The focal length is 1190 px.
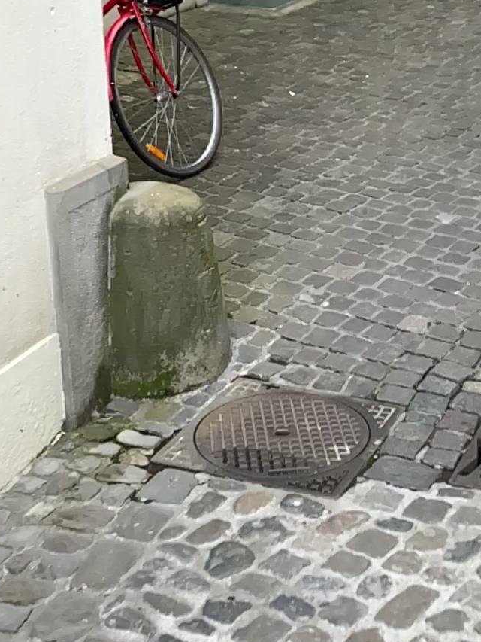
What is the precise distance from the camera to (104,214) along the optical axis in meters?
3.23

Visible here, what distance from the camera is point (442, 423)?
3150 millimetres

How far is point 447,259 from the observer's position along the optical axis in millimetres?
4110

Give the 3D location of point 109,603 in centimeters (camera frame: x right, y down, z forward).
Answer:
(-27, 59, 249)

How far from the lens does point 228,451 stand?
3069 millimetres

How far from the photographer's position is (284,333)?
12.0 ft

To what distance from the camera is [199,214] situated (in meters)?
3.71

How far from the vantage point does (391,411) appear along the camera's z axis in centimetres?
321

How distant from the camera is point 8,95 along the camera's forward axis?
278 cm

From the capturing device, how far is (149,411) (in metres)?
3.27
